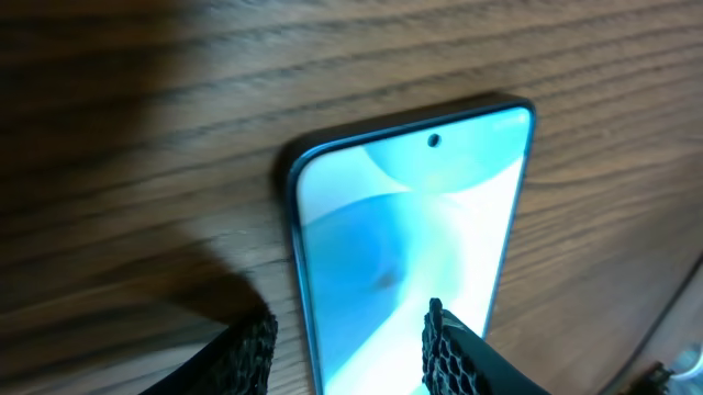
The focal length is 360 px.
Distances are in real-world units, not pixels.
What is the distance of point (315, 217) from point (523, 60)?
0.076 metres

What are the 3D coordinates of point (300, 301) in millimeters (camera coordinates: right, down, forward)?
(-15, 29, 100)

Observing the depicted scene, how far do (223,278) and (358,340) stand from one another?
1.89 inches

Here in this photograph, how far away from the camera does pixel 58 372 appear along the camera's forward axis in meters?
0.075

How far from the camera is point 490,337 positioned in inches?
6.93

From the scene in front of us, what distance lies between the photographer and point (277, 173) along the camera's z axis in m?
0.080

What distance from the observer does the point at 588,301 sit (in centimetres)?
22.6

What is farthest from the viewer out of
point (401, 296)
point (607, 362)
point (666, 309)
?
point (666, 309)

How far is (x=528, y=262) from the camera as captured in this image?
0.161 metres

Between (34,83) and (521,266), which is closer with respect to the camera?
(34,83)

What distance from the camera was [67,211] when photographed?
2.47 inches

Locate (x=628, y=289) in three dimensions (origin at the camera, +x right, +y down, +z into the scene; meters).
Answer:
(0.205, 0.068, 0.262)

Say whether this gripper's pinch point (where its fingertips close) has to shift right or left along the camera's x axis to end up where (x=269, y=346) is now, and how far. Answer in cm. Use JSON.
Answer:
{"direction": "left", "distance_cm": 2.1}

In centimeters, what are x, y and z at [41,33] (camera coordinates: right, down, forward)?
(-4.5, -2.4, 5.1)

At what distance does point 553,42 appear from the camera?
0.106m

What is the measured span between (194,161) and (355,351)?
76 millimetres

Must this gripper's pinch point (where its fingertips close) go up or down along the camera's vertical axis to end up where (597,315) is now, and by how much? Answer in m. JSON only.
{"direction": "down", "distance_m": 0.050}

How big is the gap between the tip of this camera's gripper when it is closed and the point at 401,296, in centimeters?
2.2

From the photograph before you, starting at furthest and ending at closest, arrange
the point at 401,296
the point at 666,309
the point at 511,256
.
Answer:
the point at 666,309 > the point at 511,256 > the point at 401,296

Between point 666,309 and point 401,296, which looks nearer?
point 401,296

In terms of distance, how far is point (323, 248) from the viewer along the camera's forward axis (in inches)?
3.39

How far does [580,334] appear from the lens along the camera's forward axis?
25.0 centimetres

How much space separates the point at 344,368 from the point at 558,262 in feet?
0.411

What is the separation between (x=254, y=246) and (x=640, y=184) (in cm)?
20.3

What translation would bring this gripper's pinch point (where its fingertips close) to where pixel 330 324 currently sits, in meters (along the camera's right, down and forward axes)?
(-0.005, 0.002, 0.005)

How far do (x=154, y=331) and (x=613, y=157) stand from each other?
7.27 inches

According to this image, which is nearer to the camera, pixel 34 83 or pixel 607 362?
pixel 34 83
